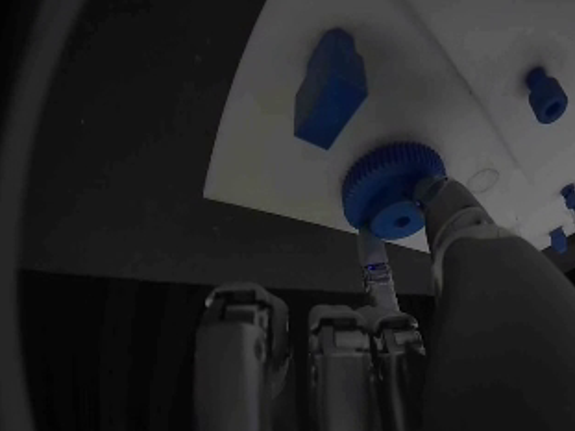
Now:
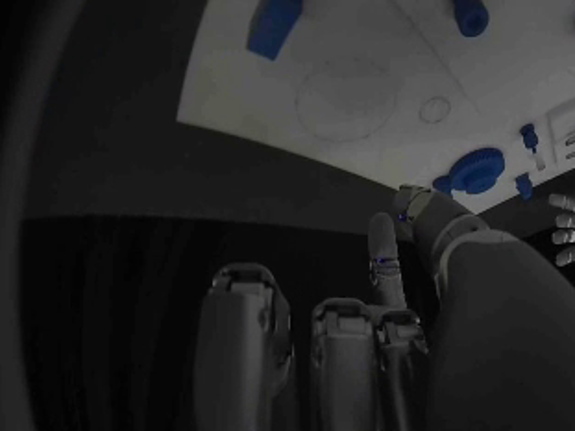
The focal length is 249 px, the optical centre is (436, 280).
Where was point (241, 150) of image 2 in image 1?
[274, 225]
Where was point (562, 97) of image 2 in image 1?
out of view
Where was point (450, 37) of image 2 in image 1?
[515, 115]
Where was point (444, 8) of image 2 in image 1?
[516, 88]
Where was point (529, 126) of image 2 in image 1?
[570, 187]
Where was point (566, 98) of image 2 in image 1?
out of view
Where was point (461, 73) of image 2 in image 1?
[519, 149]
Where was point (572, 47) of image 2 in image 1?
out of view
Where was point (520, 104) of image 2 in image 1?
[567, 170]
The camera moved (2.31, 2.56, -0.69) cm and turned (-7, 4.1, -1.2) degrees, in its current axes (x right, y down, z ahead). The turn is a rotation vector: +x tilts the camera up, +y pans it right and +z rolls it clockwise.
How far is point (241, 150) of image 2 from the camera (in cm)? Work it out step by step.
In image 1: (274, 225)
Lens distortion: too large to triangulate
Estimated depth ~ 13.4 cm
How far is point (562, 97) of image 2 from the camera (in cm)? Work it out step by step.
In image 1: out of view, so can't triangulate
Estimated depth ~ 18.0 cm
